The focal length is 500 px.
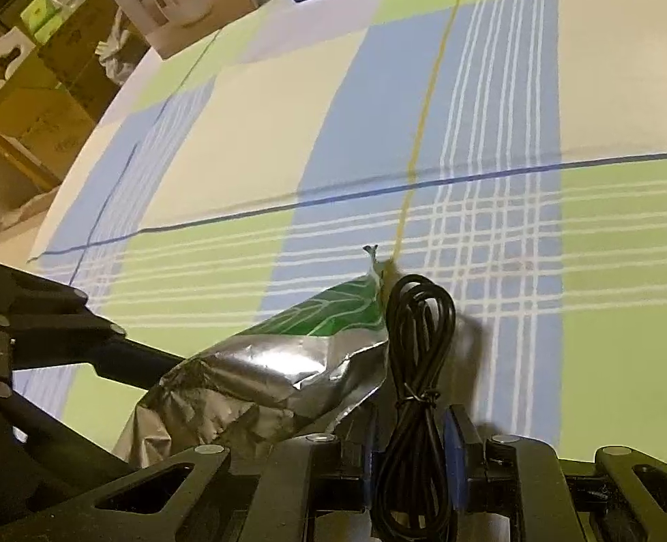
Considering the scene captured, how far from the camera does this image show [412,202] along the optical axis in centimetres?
24.4

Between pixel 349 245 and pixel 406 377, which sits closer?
pixel 406 377

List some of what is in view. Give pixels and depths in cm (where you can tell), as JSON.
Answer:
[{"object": "tablecloth", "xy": [651, 246], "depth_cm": 17.2}, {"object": "coiled cable", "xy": [416, 362]}]

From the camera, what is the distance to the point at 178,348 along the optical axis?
0.27 metres

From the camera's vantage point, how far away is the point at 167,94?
1.587ft

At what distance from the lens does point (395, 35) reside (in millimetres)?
340

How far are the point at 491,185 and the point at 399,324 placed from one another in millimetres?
104

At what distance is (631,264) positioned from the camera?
17.2 centimetres

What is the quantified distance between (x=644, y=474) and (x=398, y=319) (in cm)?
9.3

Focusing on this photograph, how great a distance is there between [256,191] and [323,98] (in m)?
0.08

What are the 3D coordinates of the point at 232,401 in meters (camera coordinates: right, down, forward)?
(-0.032, 0.040, 0.154)

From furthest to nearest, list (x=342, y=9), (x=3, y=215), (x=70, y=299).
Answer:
(x=3, y=215)
(x=342, y=9)
(x=70, y=299)

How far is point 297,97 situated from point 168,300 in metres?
0.17

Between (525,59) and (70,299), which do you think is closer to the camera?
(70,299)

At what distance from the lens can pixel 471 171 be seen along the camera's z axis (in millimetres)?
236

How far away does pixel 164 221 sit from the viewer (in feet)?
1.14

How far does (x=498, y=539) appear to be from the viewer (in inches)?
5.07

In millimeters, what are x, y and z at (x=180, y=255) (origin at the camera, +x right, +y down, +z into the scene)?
(-97, -10, 316)
